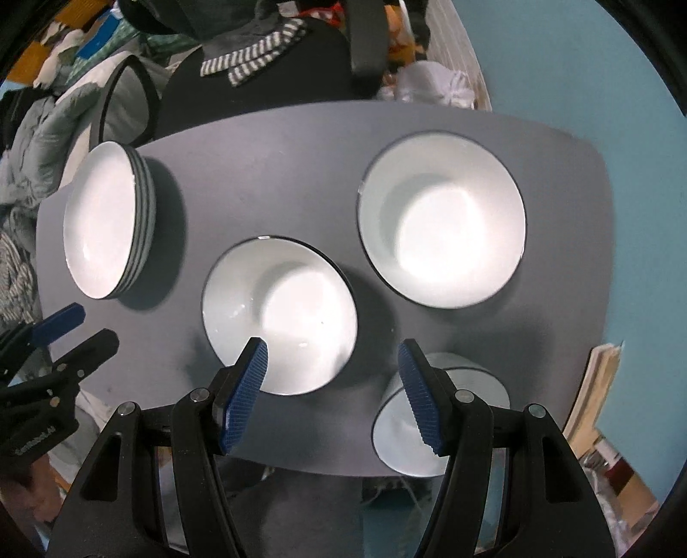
Is the camera more than 90 cm away from the spot at column 445, row 83? Write 1 for yes and 0 for no. 0
Find the depth of the spot at column 197, row 156. Reply in plain English. The camera's distance to the spot at column 197, row 156 comes out to 21.0 cm.
The spot at column 445, row 83 to the spot at column 153, row 364, how far? Reply in plain English. The vector from the spot at column 445, row 83 to the spot at column 153, row 364 has a length of 71.3 cm.
hey which is further back, the spot at column 427, row 413 or the spot at column 227, row 313
Reply in plain English. Depth comparison of the spot at column 427, row 413 and the spot at column 227, row 313: the farther is the spot at column 227, row 313.
Estimate the distance between the camera and the spot at column 458, row 350. Reply in plain English. Judging by eye, the spot at column 458, row 350 is 20.2 cm from the camera.
what is distance of the spot at column 261, row 266 to the camera
Reply in plain English. Judging by eye, the spot at column 261, row 266 is 19.6 cm from the camera.
Quick one: depth of the spot at column 153, row 364? Reply in plain English. The depth at the spot at column 153, row 364 is 25.0 cm.
What's the spatial distance between the spot at column 458, row 350 and the spot at column 227, row 313? Reply in plain English. The spot at column 458, row 350 and the spot at column 227, row 313 are 18.8 cm apart.
